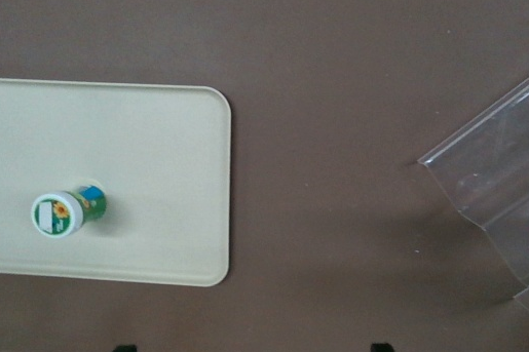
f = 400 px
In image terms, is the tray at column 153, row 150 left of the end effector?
Yes.
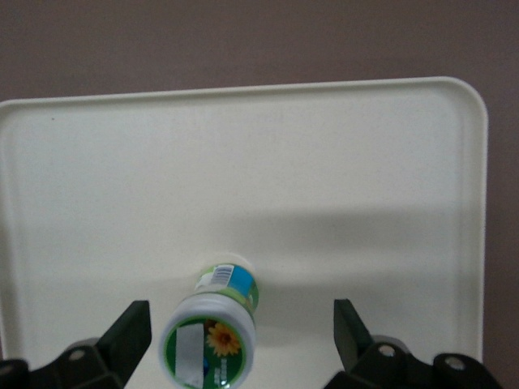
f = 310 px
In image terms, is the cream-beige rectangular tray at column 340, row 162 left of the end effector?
No.
